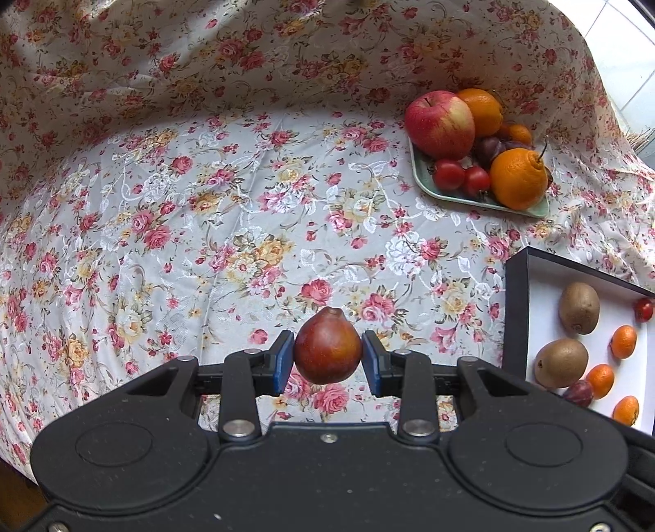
What's the distance to the reddish-brown plum seen at column 328, row 348 from the camera position? Measure in inches. Digits only.
5.2
Tell me the distance from the viewpoint to the floral cloth seen at column 205, row 229. Measure in inches. Digits only.
10.5
Find the depth of the box seen at column 517, row 311. Measure in inches. Digits only.
9.4
I need to know which of point column 419, row 163 and point column 458, row 380 is farther from the camera.
point column 419, row 163
How much distance lies between the floral cloth seen at column 205, row 229 and point column 412, row 25, point to point? Measure in inches. Digits only.
11.9
Distance of the tray seen at column 422, row 172 from camera < 30 inches? (yes/no)
Yes
Could you check if point column 548, row 271 is closer to the camera than 5 inches? (yes/no)
No
depth from camera for point column 477, row 280
Measure in inches. Digits only.
10.6
